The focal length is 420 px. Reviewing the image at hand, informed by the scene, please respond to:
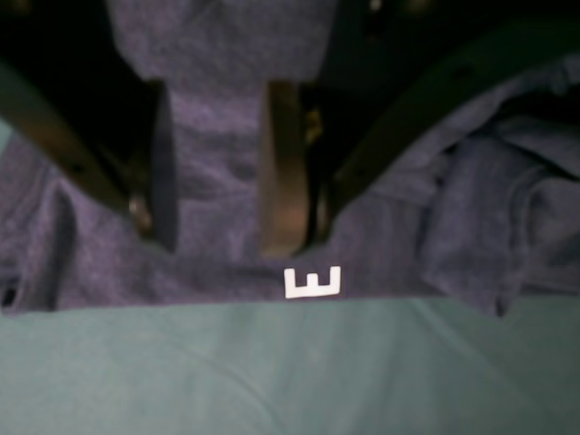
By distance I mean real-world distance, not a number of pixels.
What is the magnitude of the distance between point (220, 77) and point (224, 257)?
0.11 meters

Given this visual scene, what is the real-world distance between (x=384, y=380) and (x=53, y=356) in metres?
0.24

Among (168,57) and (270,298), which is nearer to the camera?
(168,57)

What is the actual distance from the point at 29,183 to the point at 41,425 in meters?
0.16

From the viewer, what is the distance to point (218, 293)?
26.5 cm

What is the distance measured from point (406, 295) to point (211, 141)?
17.7 centimetres

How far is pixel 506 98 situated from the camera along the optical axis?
0.29 meters

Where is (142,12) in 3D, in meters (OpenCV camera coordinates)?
(-0.071, -0.100, 0.196)

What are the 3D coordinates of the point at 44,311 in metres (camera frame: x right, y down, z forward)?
(-0.137, 0.054, 0.227)

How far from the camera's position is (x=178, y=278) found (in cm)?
25.3

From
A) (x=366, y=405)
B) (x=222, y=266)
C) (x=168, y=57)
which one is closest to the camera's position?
(x=168, y=57)

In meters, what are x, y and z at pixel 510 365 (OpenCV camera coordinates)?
(0.172, 0.117, 0.387)

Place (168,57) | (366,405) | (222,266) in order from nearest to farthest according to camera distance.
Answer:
(168,57) → (222,266) → (366,405)

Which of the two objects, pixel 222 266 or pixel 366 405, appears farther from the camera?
pixel 366 405

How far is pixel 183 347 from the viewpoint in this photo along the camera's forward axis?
0.905ft

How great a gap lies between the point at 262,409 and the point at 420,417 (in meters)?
0.14

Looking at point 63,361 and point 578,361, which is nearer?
point 63,361

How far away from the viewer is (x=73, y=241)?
222mm

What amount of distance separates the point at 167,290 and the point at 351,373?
158mm

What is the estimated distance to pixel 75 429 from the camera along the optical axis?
26.8 cm

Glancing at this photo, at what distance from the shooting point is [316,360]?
31.8 centimetres

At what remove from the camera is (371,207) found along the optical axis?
283 mm

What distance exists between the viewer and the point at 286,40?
0.22 meters
